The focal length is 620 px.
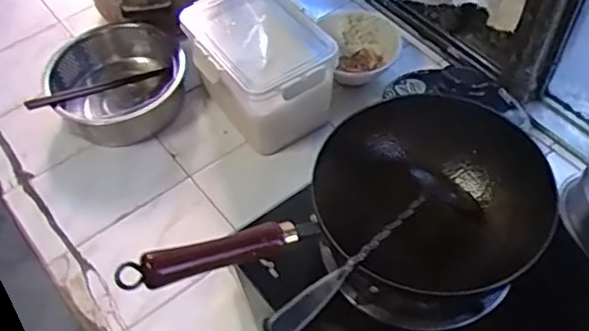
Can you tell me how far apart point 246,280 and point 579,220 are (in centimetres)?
41.6

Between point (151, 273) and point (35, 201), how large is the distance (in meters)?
0.425

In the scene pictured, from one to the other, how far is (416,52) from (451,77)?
152mm

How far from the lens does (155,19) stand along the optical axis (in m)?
0.965

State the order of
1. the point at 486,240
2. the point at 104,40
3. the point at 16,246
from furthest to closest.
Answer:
the point at 16,246 > the point at 104,40 > the point at 486,240

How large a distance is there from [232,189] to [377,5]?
39.7 centimetres

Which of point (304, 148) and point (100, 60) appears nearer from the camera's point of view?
point (304, 148)

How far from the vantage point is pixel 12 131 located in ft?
3.189

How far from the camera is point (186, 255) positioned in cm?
58.0

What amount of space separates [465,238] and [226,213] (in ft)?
1.091

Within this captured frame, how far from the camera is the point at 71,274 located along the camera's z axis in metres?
0.827

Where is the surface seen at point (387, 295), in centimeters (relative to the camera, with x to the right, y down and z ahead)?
(10.4, 14.6, 69.8)

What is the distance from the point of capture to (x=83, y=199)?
89.9cm

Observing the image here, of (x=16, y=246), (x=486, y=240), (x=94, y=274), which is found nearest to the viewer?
(x=486, y=240)

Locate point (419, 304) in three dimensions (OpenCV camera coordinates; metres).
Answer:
(0.139, 0.155, 0.695)

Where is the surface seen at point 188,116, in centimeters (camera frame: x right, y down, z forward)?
(-16.5, -7.7, 96.9)

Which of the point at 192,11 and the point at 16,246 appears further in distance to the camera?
the point at 16,246

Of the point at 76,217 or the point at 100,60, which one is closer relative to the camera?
the point at 76,217

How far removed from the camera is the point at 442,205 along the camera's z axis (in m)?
0.704

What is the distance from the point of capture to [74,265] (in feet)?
2.740

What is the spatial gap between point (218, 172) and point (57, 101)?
0.262 m

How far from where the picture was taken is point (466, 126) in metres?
0.740

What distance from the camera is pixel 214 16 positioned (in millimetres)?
914
